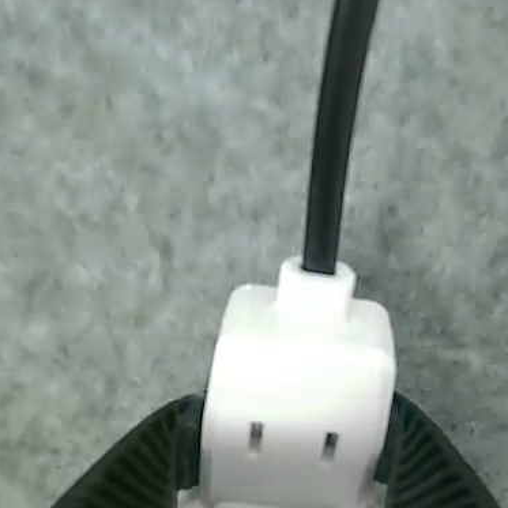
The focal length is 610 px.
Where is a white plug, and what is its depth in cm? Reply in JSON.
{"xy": [271, 440], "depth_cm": 11.1}
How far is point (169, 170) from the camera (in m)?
0.124
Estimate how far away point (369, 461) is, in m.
0.113
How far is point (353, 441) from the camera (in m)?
0.111
